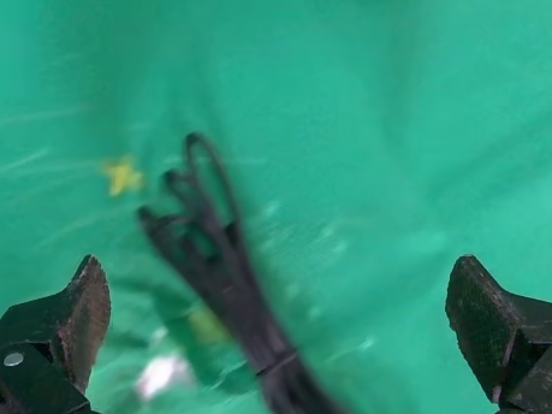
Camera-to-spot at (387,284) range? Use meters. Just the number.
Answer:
0.20
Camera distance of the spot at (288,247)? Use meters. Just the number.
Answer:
0.20
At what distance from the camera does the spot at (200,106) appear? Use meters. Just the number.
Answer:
0.20
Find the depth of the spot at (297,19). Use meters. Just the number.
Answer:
0.22
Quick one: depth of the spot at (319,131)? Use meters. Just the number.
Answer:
0.21
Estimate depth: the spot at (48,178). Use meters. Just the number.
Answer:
0.18
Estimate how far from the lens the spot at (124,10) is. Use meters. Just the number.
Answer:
0.20
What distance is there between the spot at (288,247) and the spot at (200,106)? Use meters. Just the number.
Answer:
0.06
